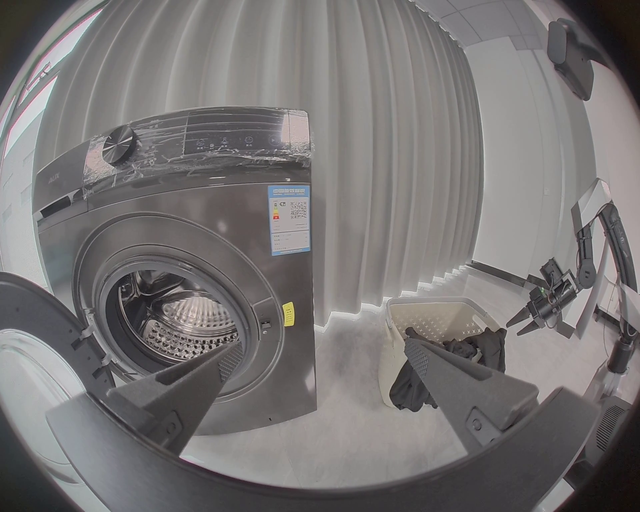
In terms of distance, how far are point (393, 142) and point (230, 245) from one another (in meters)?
0.947

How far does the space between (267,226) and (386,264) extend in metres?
0.874

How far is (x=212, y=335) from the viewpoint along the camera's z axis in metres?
0.432

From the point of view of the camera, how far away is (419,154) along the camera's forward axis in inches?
35.05

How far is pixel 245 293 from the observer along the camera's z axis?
281 millimetres

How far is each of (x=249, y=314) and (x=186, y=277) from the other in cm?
12.5

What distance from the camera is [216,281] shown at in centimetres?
25.8

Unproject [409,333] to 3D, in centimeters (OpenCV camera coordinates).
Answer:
(23.5, 20.3, 39.9)

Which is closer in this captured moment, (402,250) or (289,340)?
(289,340)

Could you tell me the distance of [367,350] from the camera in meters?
0.766

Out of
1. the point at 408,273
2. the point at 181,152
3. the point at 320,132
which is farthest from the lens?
the point at 408,273

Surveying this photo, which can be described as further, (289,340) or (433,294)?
(433,294)

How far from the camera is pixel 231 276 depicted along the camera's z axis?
0.864ft

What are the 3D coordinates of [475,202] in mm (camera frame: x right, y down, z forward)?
(1650, -572, 1400)

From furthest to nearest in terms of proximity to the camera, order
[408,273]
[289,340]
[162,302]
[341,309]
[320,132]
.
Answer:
[408,273]
[341,309]
[320,132]
[162,302]
[289,340]

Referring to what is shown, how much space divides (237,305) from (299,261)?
0.134m

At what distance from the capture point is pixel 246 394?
0.340 metres

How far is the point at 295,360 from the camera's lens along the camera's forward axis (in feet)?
1.185

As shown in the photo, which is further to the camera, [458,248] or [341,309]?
[458,248]

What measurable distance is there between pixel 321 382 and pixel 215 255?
65.6 cm

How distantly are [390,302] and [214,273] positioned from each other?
554 mm

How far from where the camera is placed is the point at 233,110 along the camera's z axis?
18.8cm

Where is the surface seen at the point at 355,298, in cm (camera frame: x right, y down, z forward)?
(20.8, 24.6, 98.9)
